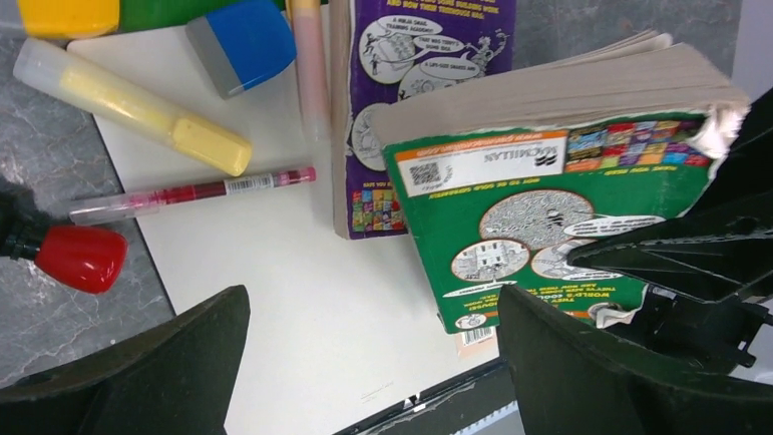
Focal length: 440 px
Question: How far does the arm still need to advance before the fingertips are even with the yellow highlighter at pixel 57,72 in inches? No need to be exact.
Answer: 5

Question: I'm aiming for the yellow highlighter at pixel 57,72: left or right from here?
Answer: left

Question: The gripper tips — how far from the book at pixel 550,155 in inches? No need to be exact.
Answer: 4

